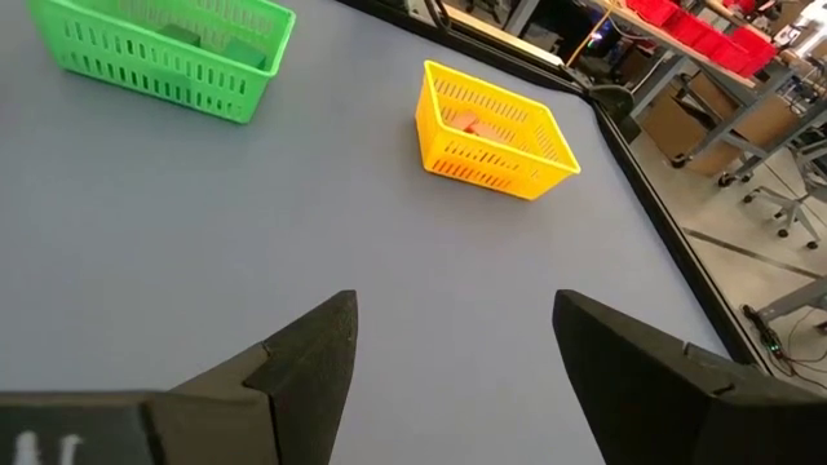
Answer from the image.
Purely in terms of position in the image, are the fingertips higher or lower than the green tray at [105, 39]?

lower

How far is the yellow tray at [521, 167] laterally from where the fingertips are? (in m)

right: 0.085 m

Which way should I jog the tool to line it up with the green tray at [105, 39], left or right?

left

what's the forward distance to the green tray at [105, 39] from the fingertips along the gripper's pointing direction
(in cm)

19.4 cm

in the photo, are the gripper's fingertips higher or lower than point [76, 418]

higher

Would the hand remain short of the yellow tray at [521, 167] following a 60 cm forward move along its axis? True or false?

false

